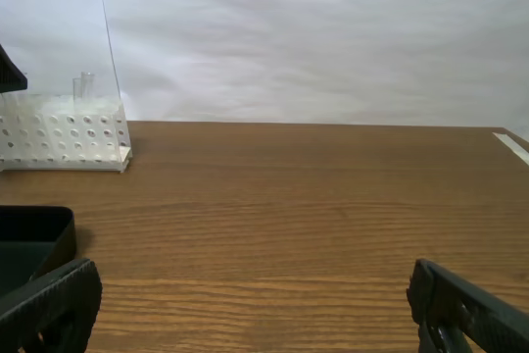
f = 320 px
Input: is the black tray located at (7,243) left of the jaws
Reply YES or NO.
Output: YES
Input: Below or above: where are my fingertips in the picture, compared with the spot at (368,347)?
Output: above
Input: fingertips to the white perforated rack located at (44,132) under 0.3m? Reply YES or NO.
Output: NO
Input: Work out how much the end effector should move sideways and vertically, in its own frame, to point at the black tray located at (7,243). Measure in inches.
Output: 10.3in left, 5.6in down
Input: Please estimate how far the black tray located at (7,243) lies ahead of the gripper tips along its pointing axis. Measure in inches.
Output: 7.2in
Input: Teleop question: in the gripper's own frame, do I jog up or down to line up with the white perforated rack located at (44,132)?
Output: down
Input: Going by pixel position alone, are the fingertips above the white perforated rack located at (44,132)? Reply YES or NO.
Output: NO
